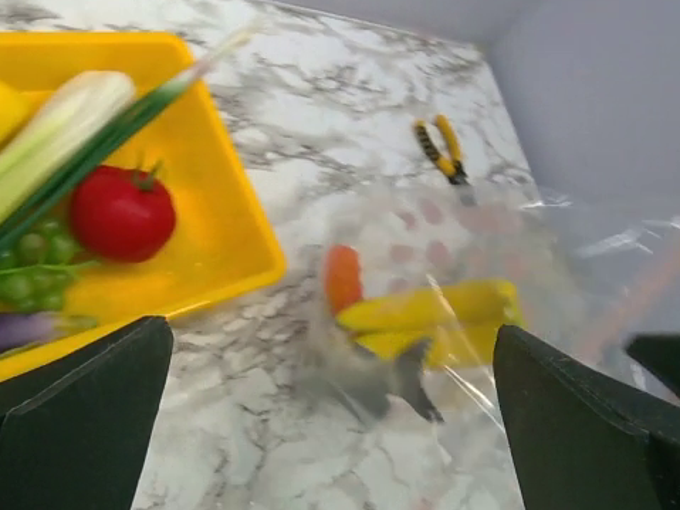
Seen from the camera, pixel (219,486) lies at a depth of 44.6 centimeters.
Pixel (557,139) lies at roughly 88.3 centimeters from the camera.
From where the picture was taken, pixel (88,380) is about 10.5 centimeters away.
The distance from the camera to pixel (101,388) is 11.0 centimeters.
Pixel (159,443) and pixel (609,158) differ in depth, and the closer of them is pixel (159,443).
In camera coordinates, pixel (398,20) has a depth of 82.0 centimeters.
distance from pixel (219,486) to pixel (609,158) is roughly 70.8 centimeters
